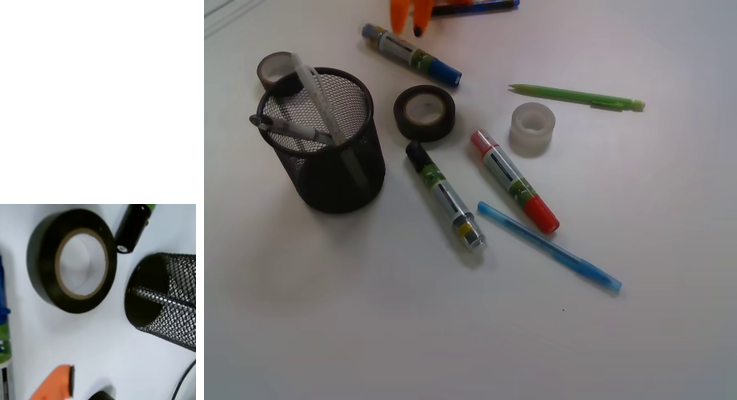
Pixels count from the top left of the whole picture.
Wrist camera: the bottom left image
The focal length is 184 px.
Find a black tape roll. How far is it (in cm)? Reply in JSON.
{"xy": [72, 258], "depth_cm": 12.7}
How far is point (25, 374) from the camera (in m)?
0.132
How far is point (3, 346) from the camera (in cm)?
9.5
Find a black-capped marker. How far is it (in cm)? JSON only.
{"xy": [132, 223], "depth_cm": 13.9}
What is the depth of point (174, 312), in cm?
16.3
